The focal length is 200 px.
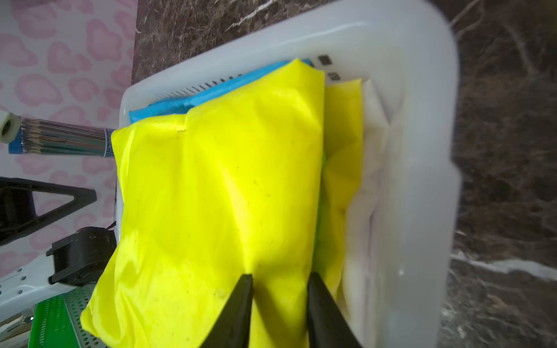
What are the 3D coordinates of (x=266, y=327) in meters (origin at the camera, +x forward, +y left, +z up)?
(0.086, 0.004, -0.063)

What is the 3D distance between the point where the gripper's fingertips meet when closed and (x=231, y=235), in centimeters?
3.2

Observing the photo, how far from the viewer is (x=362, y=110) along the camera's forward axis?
10.6 centimetres

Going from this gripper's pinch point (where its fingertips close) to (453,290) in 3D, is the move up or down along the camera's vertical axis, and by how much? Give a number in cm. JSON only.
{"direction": "down", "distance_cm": 2.8}

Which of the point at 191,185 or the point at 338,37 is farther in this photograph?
the point at 191,185

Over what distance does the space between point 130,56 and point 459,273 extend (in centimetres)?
79.6

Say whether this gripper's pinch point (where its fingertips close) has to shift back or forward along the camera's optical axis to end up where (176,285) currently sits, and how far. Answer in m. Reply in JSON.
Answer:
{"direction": "forward", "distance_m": 0.026}

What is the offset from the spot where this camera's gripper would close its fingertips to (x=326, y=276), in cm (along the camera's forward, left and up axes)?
(2.3, -3.0, -0.7)

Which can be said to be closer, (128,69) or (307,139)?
(307,139)

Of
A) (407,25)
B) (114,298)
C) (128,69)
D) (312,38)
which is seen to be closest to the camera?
(407,25)

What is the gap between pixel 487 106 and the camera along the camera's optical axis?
0.428 feet

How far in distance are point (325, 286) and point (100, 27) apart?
29.60 inches

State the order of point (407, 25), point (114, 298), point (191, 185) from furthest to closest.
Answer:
point (114, 298), point (191, 185), point (407, 25)

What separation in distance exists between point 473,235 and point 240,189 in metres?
0.162

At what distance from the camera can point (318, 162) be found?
95 millimetres

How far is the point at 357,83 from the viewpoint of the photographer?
0.336 feet

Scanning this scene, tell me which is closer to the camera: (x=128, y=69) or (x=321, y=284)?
(x=321, y=284)

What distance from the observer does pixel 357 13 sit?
79 millimetres

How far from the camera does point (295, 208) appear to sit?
0.294 feet

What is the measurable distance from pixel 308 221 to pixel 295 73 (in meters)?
0.067

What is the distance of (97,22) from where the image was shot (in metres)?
0.499

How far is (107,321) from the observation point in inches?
6.07

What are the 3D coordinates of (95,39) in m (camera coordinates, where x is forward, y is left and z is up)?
(0.505, 0.469, 0.327)

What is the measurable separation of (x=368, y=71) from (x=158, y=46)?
0.506 metres

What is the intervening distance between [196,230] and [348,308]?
0.106 metres

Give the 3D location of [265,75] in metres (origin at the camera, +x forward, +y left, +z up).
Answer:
(0.117, 0.006, 0.055)

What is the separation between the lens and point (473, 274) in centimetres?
13.6
